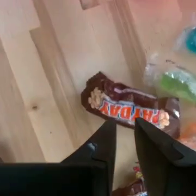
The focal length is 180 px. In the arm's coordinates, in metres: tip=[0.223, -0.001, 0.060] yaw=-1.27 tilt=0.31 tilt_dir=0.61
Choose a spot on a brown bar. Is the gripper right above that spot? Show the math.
Brown bar: pixel (129, 109)
Where the gripper would land: (130, 114)
Gap right in the picture ~ 0.000 m
Gap up in the picture ~ 0.005 m
Picture right, in the arm's axes = (cos(yaw), sin(yaw)) = (cos(-1.27), sin(-1.27)) = (0.296, -0.955)
Picture up, in the arm's axes = (-sin(yaw), cos(yaw)) = (0.955, 0.296)
Move = gap right * picture right + gap up * picture up = 0.000 * (0.296, -0.955) + 0.005 * (0.955, 0.296) = (0.005, 0.001) m
Goal = tip + move = (0.223, -0.001) + (0.005, 0.001) = (0.228, 0.000) m
Distance to move = sqrt(0.005**2 + 0.001**2) = 0.005 m
Lined up (within 0.02 m)? 0.005 < 0.02, so yes
